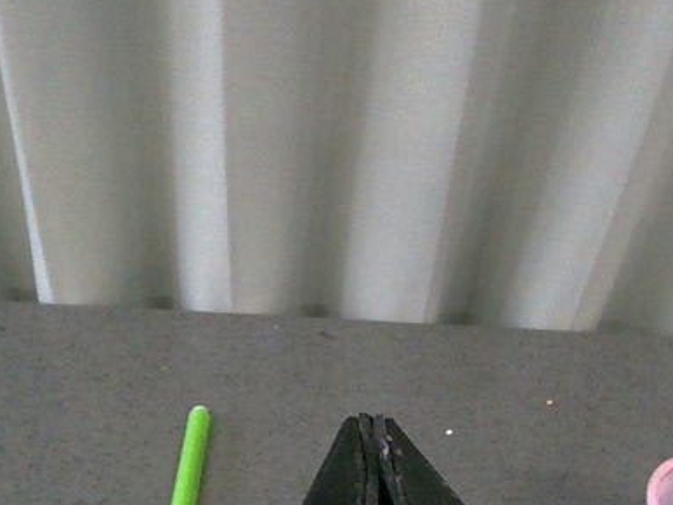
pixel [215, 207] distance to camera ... 22.3 inches.
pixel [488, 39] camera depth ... 20.4 inches.
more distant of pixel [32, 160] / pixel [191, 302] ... Pixel [191, 302].
